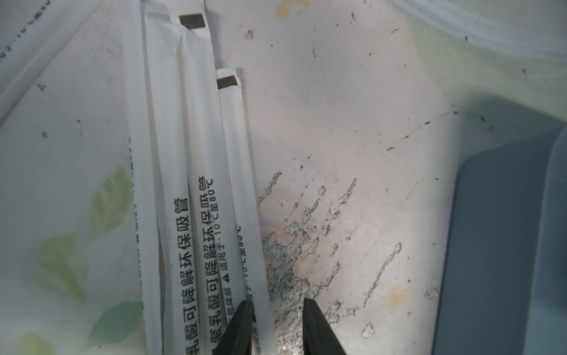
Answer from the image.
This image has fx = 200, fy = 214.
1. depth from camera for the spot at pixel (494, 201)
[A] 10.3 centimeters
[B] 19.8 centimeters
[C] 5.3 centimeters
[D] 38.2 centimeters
[A]
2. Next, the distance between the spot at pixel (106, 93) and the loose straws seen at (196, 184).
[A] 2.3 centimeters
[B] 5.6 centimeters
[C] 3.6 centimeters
[B]
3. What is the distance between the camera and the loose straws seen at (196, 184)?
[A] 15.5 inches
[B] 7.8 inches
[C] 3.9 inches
[C]
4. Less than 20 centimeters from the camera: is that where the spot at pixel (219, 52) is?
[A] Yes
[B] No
[A]
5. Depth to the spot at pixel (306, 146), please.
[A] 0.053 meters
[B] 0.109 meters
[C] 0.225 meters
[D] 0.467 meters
[B]
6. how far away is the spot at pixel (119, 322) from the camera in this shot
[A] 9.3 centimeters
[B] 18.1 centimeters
[A]
